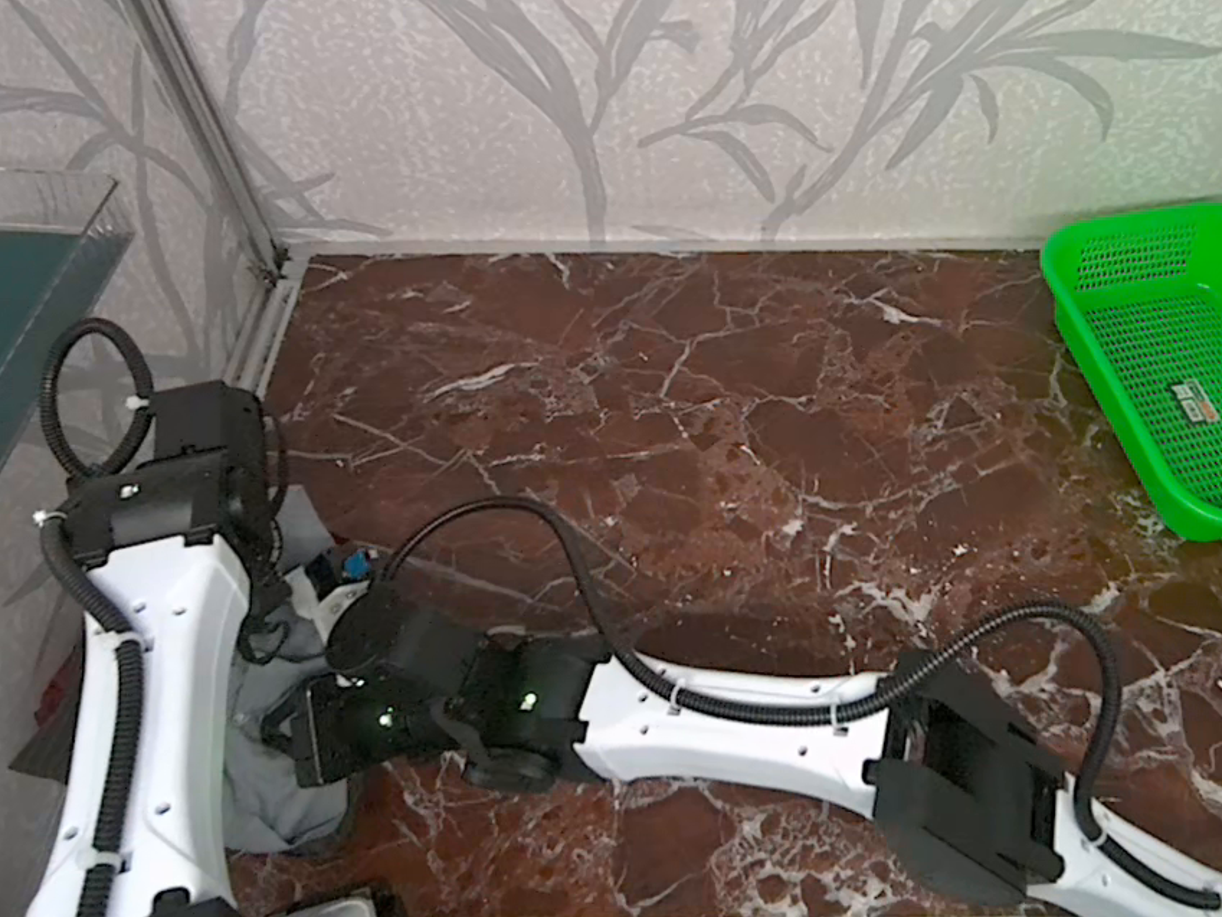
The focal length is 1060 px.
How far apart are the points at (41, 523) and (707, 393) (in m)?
0.668
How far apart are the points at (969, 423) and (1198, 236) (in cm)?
34.6
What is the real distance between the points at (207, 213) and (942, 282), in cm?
82.8
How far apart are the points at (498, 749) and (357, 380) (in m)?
0.605
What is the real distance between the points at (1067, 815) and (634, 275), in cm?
78.6
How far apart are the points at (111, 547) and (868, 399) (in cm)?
75.1
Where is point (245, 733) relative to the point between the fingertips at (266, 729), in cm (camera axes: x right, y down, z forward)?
-0.8, -0.3, -1.5
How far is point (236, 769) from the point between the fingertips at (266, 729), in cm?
3.1
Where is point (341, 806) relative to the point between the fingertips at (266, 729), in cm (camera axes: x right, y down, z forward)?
5.2, 5.7, 0.4
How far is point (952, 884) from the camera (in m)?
0.569
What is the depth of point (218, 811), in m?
0.459
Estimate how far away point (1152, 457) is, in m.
0.949
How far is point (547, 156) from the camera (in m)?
1.191
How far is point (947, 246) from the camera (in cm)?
126.1
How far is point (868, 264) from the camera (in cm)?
124.3
